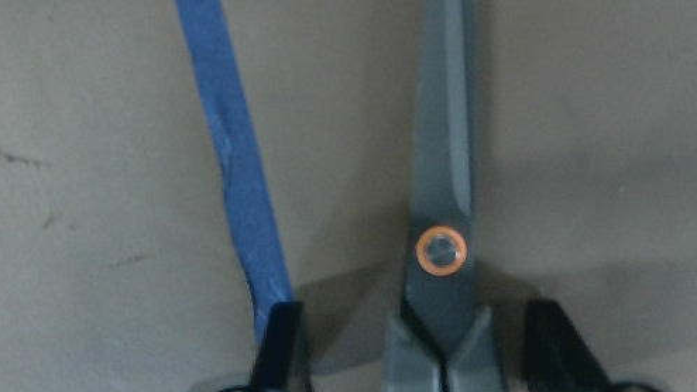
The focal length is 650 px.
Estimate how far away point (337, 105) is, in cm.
14.8
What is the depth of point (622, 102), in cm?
14.5
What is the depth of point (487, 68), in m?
0.145
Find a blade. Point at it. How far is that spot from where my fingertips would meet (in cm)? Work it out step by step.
Where the fingertips would meet: pixel (412, 338), depth ~ 16.0 cm
Blade: pixel (438, 302), depth ~ 14.4 cm
Ahead = object depth - fingertip depth = 14.4 - 16.0 = -1.6 cm
Right of the fingertips ~ 0.4 cm
Down from the fingertips ~ -1.4 cm
Distance = sqrt(ahead**2 + right**2 + down**2) = sqrt((-1.6)**2 + 0.4**2 + (-1.4)**2) = 2.2 cm
